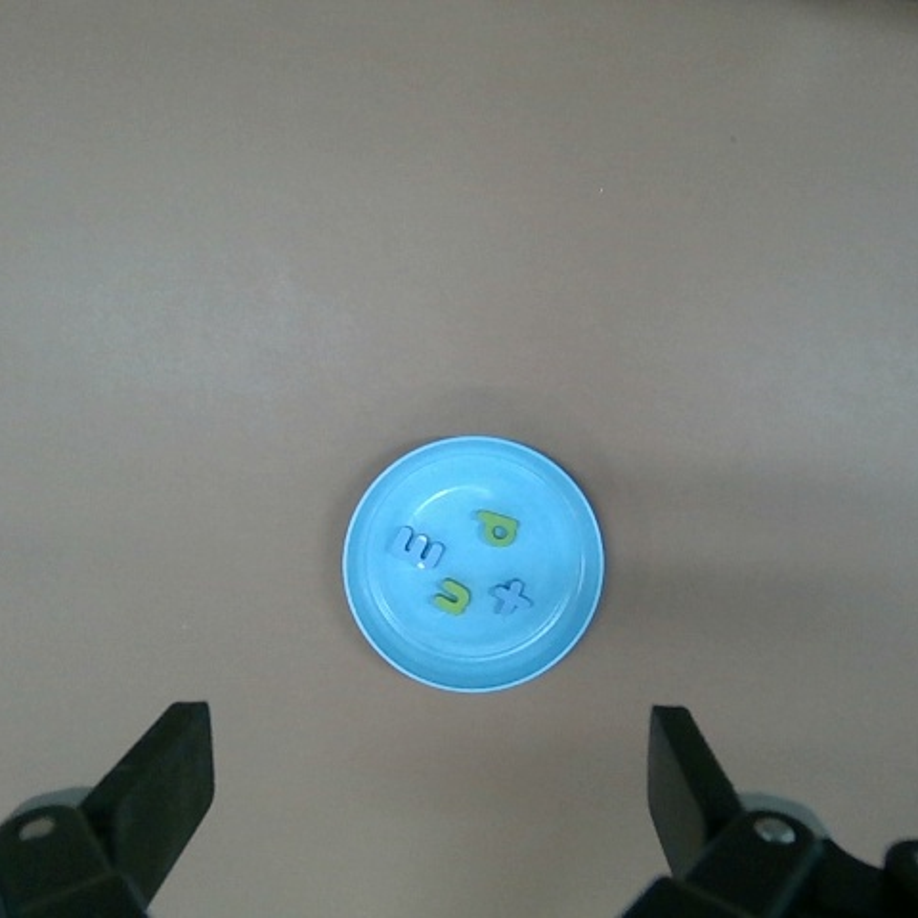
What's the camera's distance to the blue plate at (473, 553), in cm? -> ~58.9 cm
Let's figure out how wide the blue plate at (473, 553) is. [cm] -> ~19.9 cm
